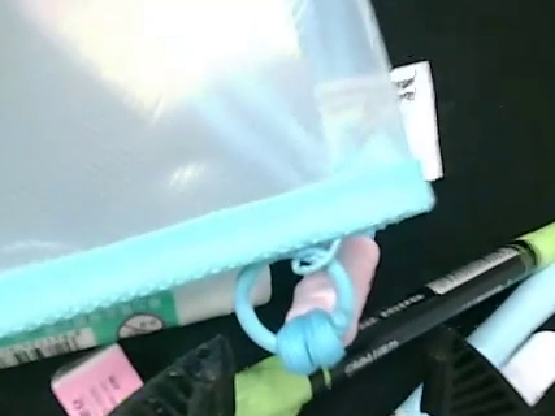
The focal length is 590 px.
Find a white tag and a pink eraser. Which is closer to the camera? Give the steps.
White tag: pixel (416, 102), depth ≈ 16.3 cm
Pink eraser: pixel (96, 390), depth ≈ 12.3 cm
Depths: 12.3 < 16.3
Closer: pink eraser
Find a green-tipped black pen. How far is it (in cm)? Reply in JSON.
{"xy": [446, 290], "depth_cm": 15.2}
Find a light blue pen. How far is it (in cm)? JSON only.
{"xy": [498, 332], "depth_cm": 16.2}
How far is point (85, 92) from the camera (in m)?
0.139
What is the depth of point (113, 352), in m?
0.125
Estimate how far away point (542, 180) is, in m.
0.175
